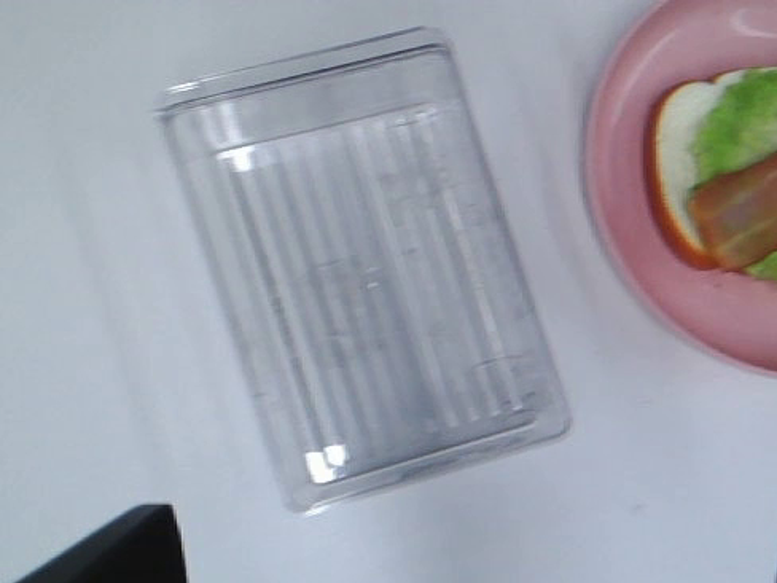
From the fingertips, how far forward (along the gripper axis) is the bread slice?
Around 303 mm to go.
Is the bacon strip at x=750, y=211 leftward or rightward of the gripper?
Right, judging by the image.
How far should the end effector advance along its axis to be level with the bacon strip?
I'd say 276 mm.
